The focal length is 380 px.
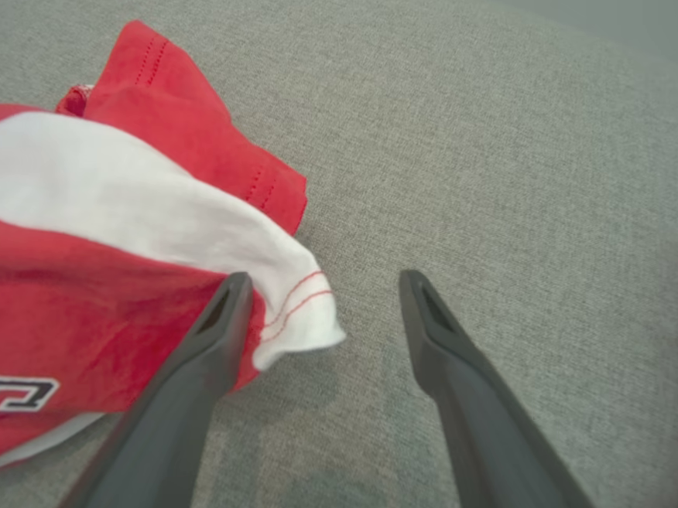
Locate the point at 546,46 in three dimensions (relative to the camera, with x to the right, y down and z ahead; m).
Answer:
(0.133, -0.134, 0.252)

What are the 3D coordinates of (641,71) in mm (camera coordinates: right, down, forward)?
(195, -118, 253)

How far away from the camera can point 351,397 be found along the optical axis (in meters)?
0.136

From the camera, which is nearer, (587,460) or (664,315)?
(587,460)

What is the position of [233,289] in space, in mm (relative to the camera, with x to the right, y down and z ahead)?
(-27, 9, 95)

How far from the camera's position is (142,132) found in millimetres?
103

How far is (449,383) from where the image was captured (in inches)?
2.98

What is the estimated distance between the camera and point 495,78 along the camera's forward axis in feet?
0.732

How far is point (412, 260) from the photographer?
16.0 centimetres

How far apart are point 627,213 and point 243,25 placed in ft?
0.738

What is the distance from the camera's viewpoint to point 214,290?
4.01 inches

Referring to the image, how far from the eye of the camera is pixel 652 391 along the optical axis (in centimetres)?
15.0

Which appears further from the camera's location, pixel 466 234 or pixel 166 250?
pixel 466 234

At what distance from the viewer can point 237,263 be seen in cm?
10.0

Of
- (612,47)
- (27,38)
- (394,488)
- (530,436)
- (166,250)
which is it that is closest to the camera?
(530,436)

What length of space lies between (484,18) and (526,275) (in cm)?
19.5

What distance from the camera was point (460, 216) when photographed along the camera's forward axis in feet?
0.567

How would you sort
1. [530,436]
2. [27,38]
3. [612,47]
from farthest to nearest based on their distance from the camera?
[612,47] → [27,38] → [530,436]

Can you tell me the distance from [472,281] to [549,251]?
40 mm

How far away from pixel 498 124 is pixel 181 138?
0.540 feet

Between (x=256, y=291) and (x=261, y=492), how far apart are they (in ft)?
0.233

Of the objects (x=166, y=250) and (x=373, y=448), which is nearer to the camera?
(x=166, y=250)

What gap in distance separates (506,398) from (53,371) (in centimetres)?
10.2
